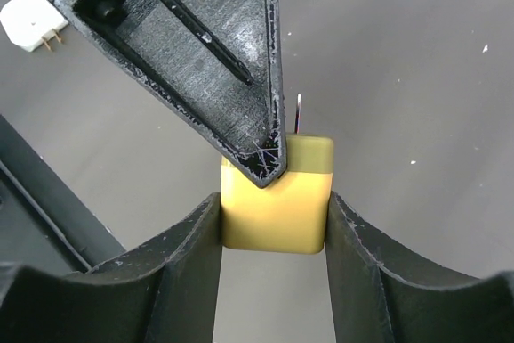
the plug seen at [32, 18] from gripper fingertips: 35 cm
